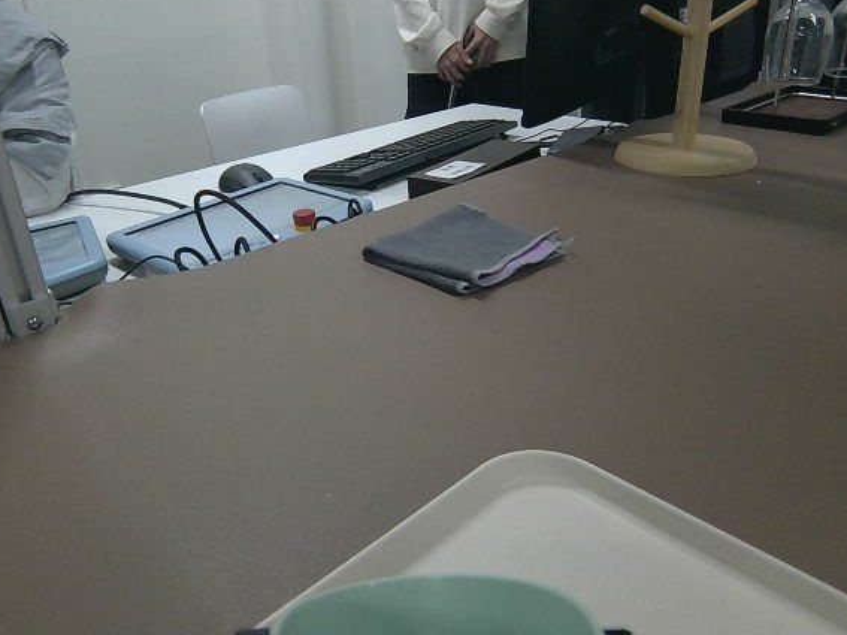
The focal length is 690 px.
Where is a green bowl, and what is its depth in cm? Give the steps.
Position in the image: (417, 604)
Opposite edges: (295, 605), (581, 605)
Apparent size = 581 - 295 = 286 px
Real size ~ 9.0 cm
Distance from the camera = focal length * real size / apparent size = 690 * 9.0 / 286 = 21.7 cm
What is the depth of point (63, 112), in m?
1.196
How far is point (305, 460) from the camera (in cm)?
34.4
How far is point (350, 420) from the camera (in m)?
0.373
